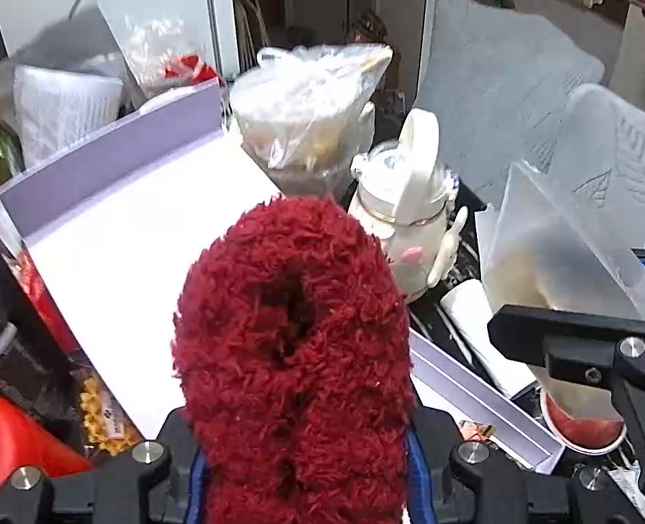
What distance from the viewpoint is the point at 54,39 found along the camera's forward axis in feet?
1.119

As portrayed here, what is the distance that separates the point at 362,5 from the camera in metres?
2.521

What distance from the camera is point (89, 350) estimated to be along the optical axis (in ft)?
0.921

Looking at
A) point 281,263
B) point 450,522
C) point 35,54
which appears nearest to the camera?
point 450,522

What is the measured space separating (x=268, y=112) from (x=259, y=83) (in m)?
0.049

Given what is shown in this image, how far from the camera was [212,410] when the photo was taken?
7.8 centimetres

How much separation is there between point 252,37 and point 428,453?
3.396 ft

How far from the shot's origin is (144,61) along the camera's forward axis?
51.8 cm

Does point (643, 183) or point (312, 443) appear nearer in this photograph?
point (312, 443)

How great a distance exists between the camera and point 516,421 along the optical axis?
30.5cm

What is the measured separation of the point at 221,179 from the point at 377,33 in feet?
7.308

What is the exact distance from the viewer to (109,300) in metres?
0.301

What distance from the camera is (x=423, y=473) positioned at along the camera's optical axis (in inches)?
3.01

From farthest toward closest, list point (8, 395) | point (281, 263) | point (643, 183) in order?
point (643, 183) > point (8, 395) > point (281, 263)

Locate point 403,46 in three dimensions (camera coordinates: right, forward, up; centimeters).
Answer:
(45.8, 207.9, 119.3)

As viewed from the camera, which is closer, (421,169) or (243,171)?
(421,169)

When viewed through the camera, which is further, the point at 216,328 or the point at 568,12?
the point at 568,12

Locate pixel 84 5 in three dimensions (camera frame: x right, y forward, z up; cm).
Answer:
(-47.1, 62.5, 51.8)

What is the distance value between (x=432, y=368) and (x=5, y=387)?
36.2 centimetres

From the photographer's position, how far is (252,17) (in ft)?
2.925

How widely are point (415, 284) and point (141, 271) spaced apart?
0.249 metres

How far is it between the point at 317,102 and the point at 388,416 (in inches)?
14.51

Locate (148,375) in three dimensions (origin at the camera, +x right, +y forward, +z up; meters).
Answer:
(-0.130, 0.289, -0.086)
